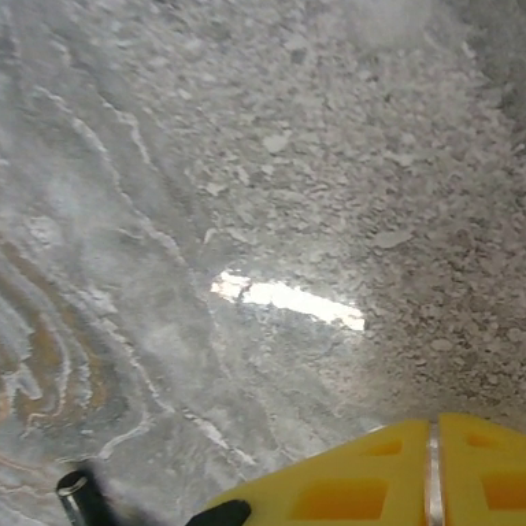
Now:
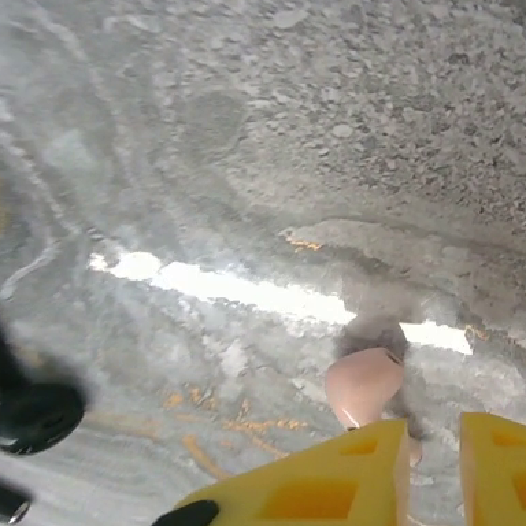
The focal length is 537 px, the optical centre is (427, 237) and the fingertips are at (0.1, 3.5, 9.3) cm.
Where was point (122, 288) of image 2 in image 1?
[212, 461]
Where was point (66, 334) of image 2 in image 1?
[157, 494]
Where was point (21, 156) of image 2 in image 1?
[122, 343]
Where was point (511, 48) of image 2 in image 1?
out of view
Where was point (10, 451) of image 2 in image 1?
out of view
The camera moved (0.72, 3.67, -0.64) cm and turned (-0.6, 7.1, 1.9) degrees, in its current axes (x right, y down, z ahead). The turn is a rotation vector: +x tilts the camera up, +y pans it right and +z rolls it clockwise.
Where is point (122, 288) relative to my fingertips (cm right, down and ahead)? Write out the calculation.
In image 1: (212, 461)
Lens distortion: small
Corrected for the turn = (212, 461) rotated by (0.6, -7.1, -1.9) degrees = (140, 476)
Parallax in y = 476 - 288 = 188 px
Pixels from centre = 476 - 237 = 239 px
Depth = (focal length * move down - pixels from centre * move ahead) / parallax = (537 * 3.67 - 239 * (-0.64)) / 188 = (1970.79 - (-152.96)) / 188 = 2123.75 / 188 = 11.3 cm
Right of the camera = (x - centre x) * depth / focal length = (122 - 427) * 11.3 / 537 = -6.4 cm
Down from the camera = (y - centre y) * depth / focal length = (288 - 237) * 11.3 / 537 = 1.1 cm
Offset = (right, down, depth) - fingertips = (-6.4, 1.1, 11.3) - (0.1, 3.5, 9.3) = (-6.5, -2.4, 2.0) cm
Would closing now pinch that exact spot? no
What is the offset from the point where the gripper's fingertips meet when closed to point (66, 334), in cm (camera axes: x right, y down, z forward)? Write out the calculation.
In image 1: (157, 494)
Lens distortion: small
Corrected for the turn = (157, 494) rotated by (0.6, -7.1, -1.9) degrees = (79, 516)
Parallax in y = 516 - 334 = 182 px
Pixels from centre = 516 - 237 = 279 px
Depth = (focal length * move down - pixels from centre * move ahead) / parallax = (537 * 3.67 - 279 * (-0.64)) / 182 = (1970.79 - (-178.56)) / 182 = 2149.35 / 182 = 11.8 cm
Right of the camera ≈ -8.1 cm
Down from the camera ≈ 2.2 cm
Offset = (right, down, depth) - fingertips = (-8.1, 2.2, 11.8) - (0.1, 3.5, 9.3) = (-8.2, -1.3, 2.5) cm
Would closing now pinch that exact spot? no
